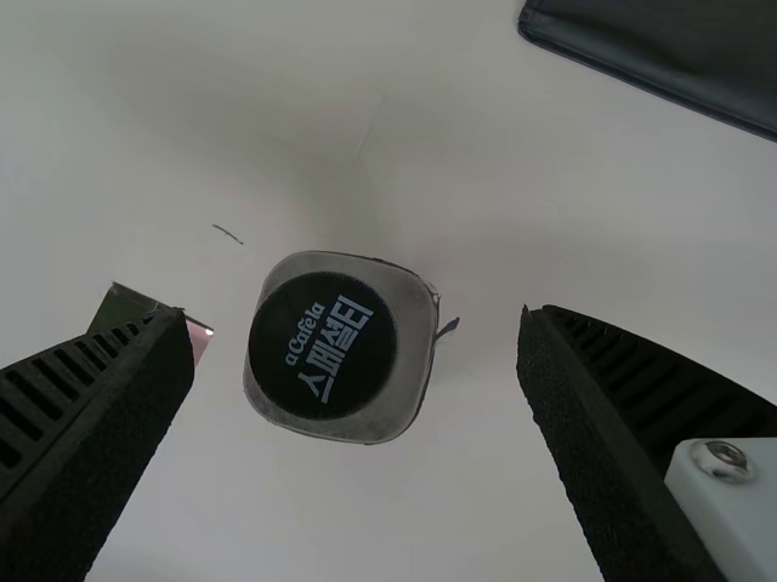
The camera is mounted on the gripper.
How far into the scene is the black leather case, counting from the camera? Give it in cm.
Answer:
27.4 cm
